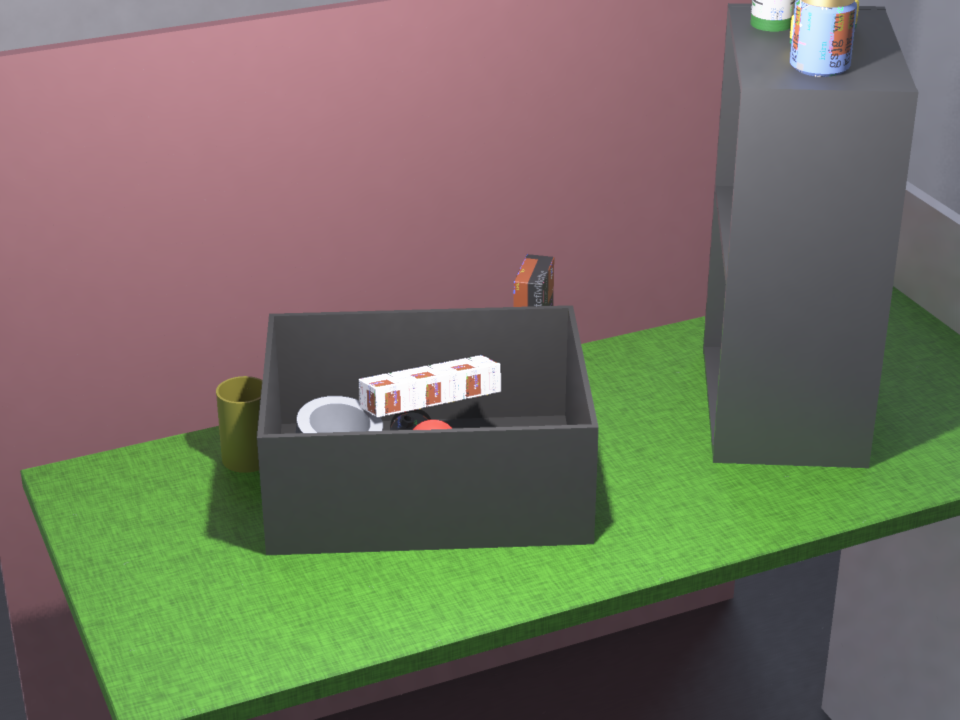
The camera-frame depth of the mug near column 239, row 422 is 7.5 ft.
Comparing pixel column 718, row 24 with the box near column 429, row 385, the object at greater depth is pixel column 718, row 24.
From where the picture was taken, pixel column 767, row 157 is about 6.9 ft away.
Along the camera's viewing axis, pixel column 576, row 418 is 7.5 ft out.
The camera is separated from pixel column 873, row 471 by 7.6 ft.
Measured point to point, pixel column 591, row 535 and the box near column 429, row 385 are 0.9 ft apart.
